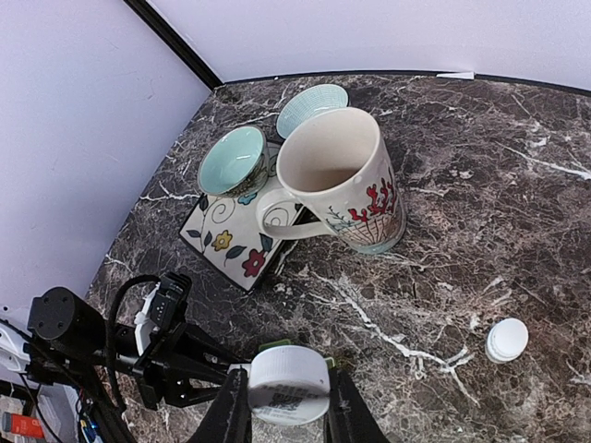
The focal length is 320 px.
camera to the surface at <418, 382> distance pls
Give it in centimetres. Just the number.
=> 24.8
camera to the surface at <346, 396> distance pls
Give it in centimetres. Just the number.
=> 7.4
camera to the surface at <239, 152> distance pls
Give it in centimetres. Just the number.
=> 47.3
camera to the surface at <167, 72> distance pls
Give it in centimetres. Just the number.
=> 71.9
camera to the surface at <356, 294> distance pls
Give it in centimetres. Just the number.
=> 32.5
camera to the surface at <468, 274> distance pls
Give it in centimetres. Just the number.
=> 27.0
